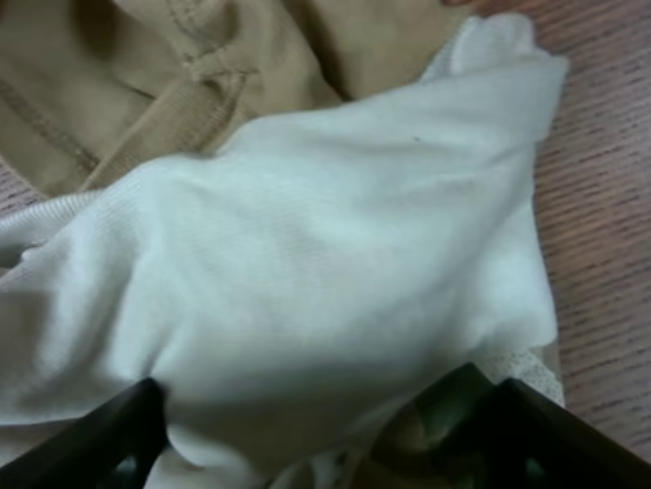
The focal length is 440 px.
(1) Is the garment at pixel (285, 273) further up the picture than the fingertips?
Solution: Yes.
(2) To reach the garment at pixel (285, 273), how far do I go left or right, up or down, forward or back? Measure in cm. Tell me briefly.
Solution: Move 0.8 centimeters left, 3.3 centimeters up and 0.3 centimeters back.
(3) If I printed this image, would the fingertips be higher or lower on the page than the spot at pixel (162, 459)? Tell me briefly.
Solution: In the image, the fingertips appear higher than the spot at pixel (162, 459).
